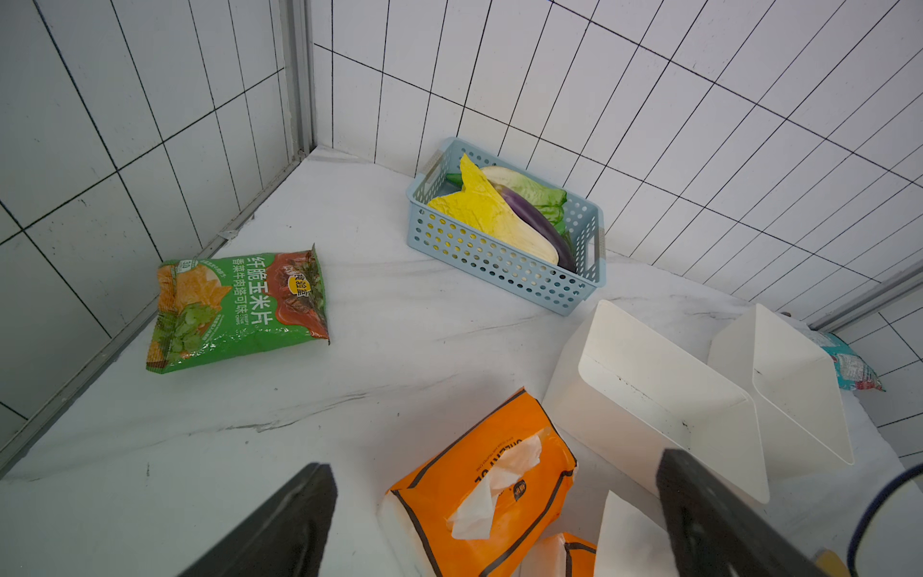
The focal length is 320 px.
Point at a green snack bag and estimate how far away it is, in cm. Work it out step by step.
Pixel: (237, 310)
Edges: (228, 258), (237, 356)
Apparent size = sqrt((237 - 228)**2 + (356 - 258)**2) = 98 px
True size ~ 9.8 cm
Depth = focal length * true size / apparent size = 320 * 9.8 / 98 = 32.0 cm
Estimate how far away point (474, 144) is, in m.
0.559
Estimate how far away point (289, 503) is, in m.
0.080
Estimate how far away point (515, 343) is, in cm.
43.5
